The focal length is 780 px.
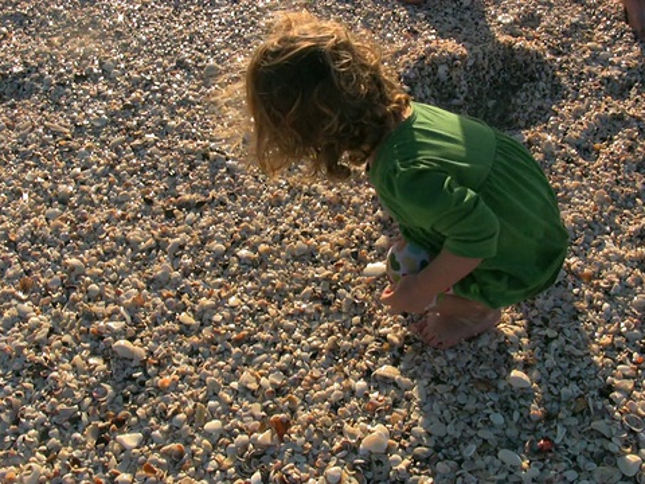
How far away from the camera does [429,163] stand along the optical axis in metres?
1.94

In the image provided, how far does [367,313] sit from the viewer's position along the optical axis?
263cm

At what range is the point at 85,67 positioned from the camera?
3.50 m

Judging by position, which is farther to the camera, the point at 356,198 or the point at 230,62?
the point at 230,62

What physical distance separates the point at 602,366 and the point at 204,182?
1.60 m

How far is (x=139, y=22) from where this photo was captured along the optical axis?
12.1 ft

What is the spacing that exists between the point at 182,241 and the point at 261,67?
1078 millimetres

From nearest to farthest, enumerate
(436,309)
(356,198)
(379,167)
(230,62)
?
(379,167) → (436,309) → (356,198) → (230,62)

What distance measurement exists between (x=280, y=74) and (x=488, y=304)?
885mm

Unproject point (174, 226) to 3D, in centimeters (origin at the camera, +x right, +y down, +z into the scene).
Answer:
(-55, -6, 292)

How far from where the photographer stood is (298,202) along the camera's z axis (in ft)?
9.74

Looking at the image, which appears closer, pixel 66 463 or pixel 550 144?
pixel 66 463

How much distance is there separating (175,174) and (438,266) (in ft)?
4.61

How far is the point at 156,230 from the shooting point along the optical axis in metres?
2.91

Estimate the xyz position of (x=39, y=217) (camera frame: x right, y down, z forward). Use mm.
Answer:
(-1069, -94, 2990)

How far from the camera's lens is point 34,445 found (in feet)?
7.84

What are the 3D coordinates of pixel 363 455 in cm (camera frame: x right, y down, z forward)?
(12, 63, 229)

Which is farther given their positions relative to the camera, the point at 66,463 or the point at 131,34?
the point at 131,34

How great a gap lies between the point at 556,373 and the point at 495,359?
19cm

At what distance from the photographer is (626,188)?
2865 millimetres

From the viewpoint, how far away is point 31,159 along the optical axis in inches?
125

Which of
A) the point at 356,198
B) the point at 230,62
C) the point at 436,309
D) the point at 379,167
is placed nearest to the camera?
the point at 379,167

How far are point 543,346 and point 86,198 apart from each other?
5.85 feet
